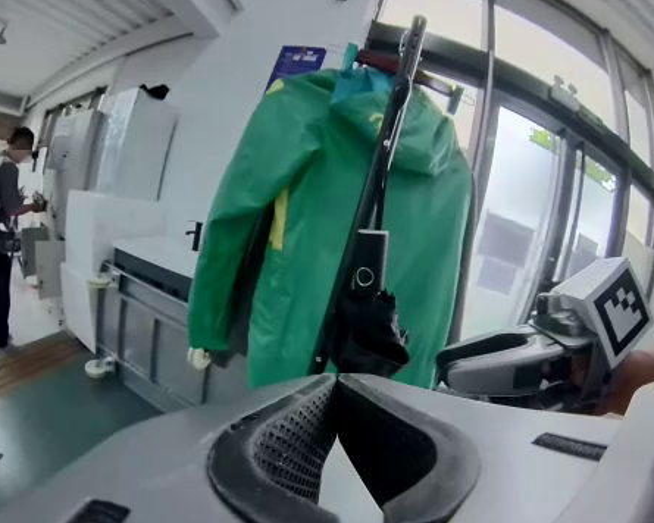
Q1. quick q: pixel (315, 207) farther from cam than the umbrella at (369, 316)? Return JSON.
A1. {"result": true}

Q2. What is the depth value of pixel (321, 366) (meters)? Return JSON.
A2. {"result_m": 0.281}

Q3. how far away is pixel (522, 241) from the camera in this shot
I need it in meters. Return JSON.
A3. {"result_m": 1.305}

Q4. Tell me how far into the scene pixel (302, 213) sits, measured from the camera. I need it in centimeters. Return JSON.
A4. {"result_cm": 38.0}

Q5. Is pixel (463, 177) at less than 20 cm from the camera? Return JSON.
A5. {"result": false}

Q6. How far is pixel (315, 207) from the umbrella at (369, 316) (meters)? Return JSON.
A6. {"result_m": 0.233}

